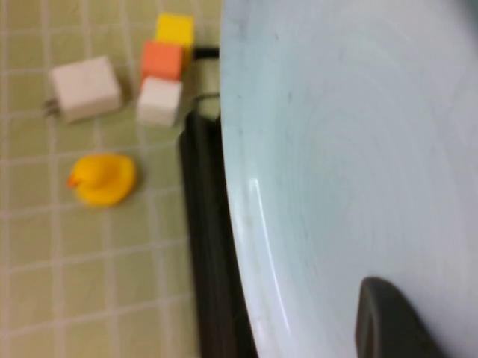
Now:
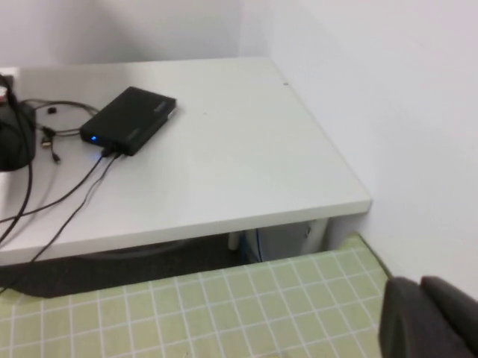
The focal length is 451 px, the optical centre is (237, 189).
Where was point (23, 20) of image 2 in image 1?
out of view
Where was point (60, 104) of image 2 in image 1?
out of view
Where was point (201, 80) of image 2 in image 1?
out of view
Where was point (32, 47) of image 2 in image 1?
out of view
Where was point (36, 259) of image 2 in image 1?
out of view
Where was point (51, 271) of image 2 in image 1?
out of view
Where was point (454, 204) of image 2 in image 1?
out of view
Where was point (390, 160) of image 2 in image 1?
out of view
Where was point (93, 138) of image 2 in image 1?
out of view
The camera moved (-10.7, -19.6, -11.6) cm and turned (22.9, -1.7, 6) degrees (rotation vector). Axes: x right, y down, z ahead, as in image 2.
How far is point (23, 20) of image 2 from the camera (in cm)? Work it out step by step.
Match in image 1: out of view, so can't triangulate
Depth ~ 128.1 cm
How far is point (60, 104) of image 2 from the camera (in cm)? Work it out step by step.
Match in image 1: out of view, so can't triangulate
Depth ~ 102.0 cm
